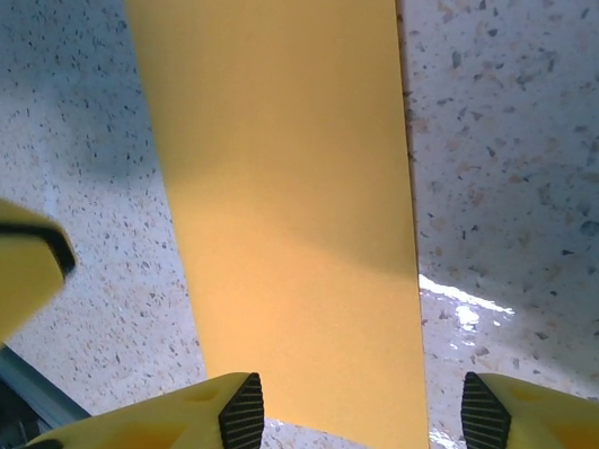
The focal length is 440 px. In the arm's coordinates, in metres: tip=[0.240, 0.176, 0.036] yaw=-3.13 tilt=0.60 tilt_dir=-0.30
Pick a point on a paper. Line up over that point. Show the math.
Paper: at (267, 53)
Going straight down, the gripper lands at: (425, 332)
Error right in the image ~ -0.049 m
Error up in the image ~ 0.073 m
Image right, in the arm's axes = (cos(yaw), sin(yaw)) = (cos(-3.13), sin(-3.13)) = (-1.000, -0.012)
Image up, in the arm's axes = (-sin(yaw), cos(yaw)) = (0.012, -1.000)
Move = error right * image right + error up * image up = -0.049 * (-1.000, -0.012) + 0.073 * (0.012, -1.000) = (0.050, -0.072) m
New position = tip + move = (0.240, 0.176) + (0.050, -0.072) = (0.290, 0.104) m
Length of the move = sqrt(0.050**2 + (-0.072)**2) = 0.088 m
Lined up already (within 0.02 m)? 0.088 >= 0.02, so no
